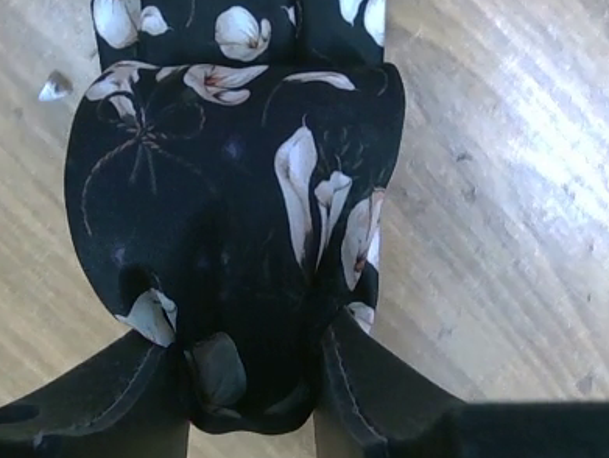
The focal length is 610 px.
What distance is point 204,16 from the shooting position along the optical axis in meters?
0.127

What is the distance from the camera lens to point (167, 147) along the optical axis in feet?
0.304

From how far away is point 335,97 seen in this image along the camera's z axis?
0.099 metres

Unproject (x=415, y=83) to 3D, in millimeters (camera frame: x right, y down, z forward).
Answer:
(26, -35, 146)

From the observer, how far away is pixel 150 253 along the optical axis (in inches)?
3.59

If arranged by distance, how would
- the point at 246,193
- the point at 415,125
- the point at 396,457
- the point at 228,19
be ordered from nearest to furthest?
the point at 396,457 → the point at 246,193 → the point at 228,19 → the point at 415,125

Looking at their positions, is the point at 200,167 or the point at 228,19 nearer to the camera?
the point at 200,167

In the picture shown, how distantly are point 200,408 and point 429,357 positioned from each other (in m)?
0.077

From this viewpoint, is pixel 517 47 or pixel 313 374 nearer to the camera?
pixel 313 374

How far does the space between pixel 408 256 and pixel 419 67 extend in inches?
1.85

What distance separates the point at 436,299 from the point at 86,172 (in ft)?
0.329

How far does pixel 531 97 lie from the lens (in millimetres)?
146

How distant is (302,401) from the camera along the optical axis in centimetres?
10.9

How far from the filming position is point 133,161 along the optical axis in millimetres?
92

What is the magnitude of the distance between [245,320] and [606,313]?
0.109 metres

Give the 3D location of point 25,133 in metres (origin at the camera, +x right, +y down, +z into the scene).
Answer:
(-0.072, -0.025, 0.154)

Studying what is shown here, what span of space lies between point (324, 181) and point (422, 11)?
67 millimetres

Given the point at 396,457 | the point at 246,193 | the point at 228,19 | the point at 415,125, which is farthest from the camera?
the point at 415,125

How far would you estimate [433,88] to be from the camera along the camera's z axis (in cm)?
14.6

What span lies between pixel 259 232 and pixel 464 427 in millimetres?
62

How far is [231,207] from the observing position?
0.092m

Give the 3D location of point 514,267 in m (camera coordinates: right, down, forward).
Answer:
(0.053, 0.010, 0.158)

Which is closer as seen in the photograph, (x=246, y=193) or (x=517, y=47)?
(x=246, y=193)
